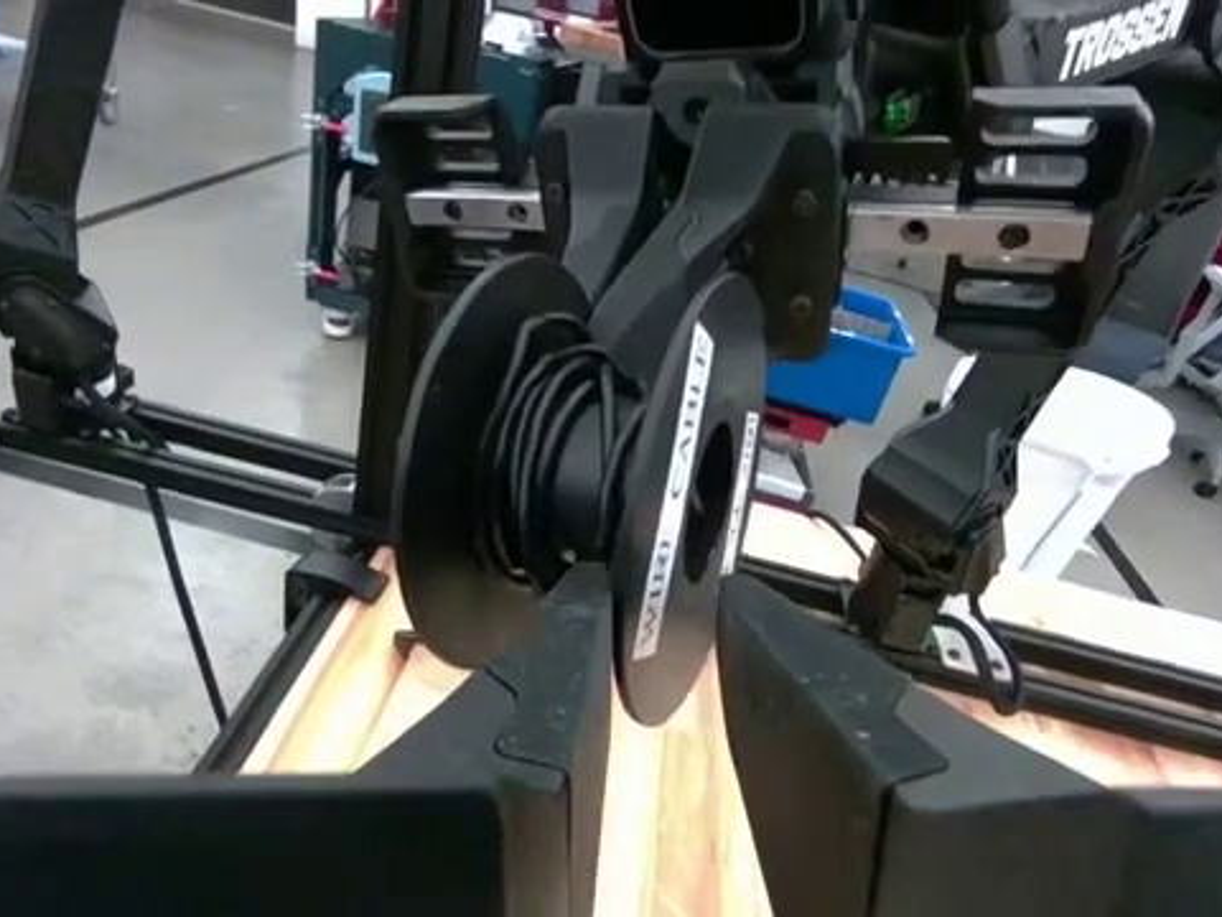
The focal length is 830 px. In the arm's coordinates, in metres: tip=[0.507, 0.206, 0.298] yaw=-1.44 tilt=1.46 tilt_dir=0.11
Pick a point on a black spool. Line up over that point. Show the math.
Black spool: at (599, 472)
Where the gripper would land: (642, 700)
Gap right in the image ≈ -0.010 m
Gap up in the image ≈ 0.024 m
Image right, in the arm's axes = (cos(yaw), sin(yaw)) = (cos(-1.44), sin(-1.44)) = (0.130, -0.991)
Image up, in the arm's axes = (-sin(yaw), cos(yaw)) = (0.991, 0.130)
Move = gap right × image right + gap up × image up = -0.010 × (0.130, -0.991) + 0.024 × (0.991, 0.130) = (0.022, 0.013) m
Target = tip + move = (0.507, 0.206) + (0.022, 0.013) = (0.529, 0.219) m
Length of the move = √(0.022² + 0.013²) = 0.026 m
Lined up to begin with (within 0.02 m)? 0.026 ≥ 0.02, so no
